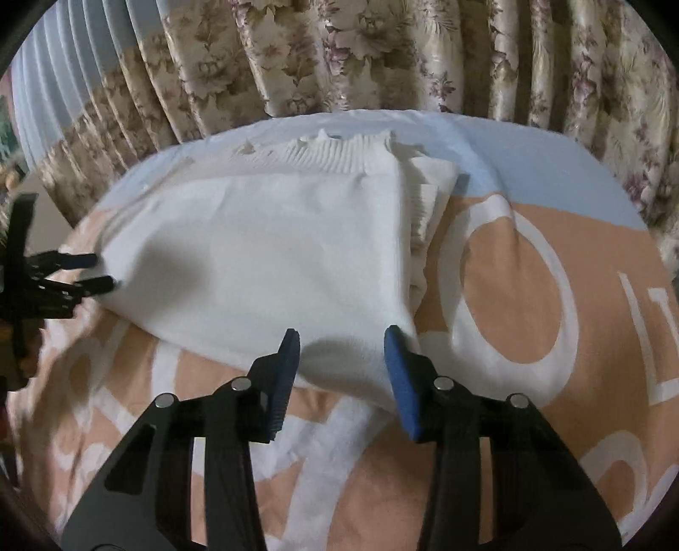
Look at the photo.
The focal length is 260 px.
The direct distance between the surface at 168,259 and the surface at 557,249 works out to 31.5 centimeters.
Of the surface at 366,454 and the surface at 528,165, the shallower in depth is the surface at 366,454.
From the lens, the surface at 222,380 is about 12.5 centimeters away.
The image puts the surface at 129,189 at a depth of 40.5 centimeters.
